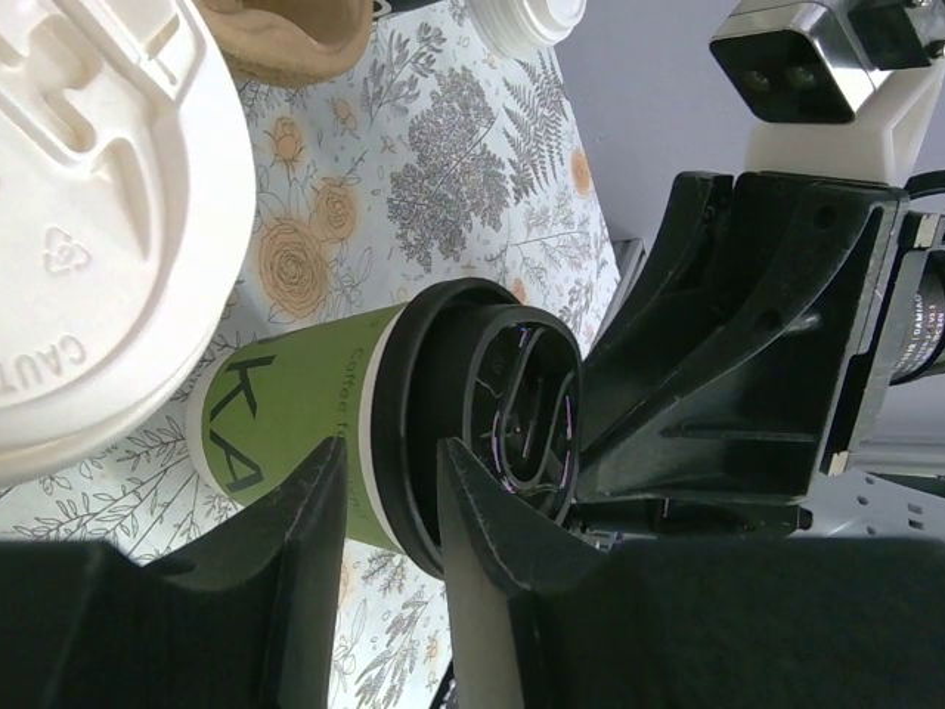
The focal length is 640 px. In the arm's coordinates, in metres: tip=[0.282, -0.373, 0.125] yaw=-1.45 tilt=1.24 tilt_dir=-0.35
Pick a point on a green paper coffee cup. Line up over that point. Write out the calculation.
Green paper coffee cup: at (310, 384)
Spot straight below the gripper: (133, 441)
Gap right in the image ≈ 0.013 m
Gap up in the image ≈ 0.017 m
Image right, in the arm's axes = (cos(yaw), sin(yaw)) = (cos(-1.45), sin(-1.45)) = (0.121, -0.993)
Image up, in the arm's axes = (-sin(yaw), cos(yaw)) = (0.993, 0.121)
Move = gap right × image right + gap up × image up = 0.013 × (0.121, -0.993) + 0.017 × (0.993, 0.121) = (0.018, -0.011) m
Goal = tip + move = (0.282, -0.373) + (0.018, -0.011) = (0.300, -0.384) m
Length of the move = √(0.018² + (-0.011)²) = 0.021 m
Lined up before moving (within 0.02 m)? 0.021 ≥ 0.02, so no
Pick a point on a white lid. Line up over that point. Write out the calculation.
White lid: at (15, 188)
Spot straight below the gripper: (133, 441)
Gap right in the image ≈ -0.087 m
Gap up in the image ≈ 0.032 m
Image right, in the arm's axes = (cos(yaw), sin(yaw)) = (cos(-1.45), sin(-1.45)) = (0.121, -0.993)
Image up, in the arm's axes = (-sin(yaw), cos(yaw)) = (0.993, 0.121)
Move = gap right × image right + gap up × image up = -0.087 × (0.121, -0.993) + 0.032 × (0.993, 0.121) = (0.021, 0.090) m
Goal = tip + move = (0.282, -0.373) + (0.021, 0.090) = (0.303, -0.283) m
Length of the move = √(0.021² + 0.090²) = 0.092 m
Lined up before moving (within 0.02 m)? 0.092 ≥ 0.02, so no
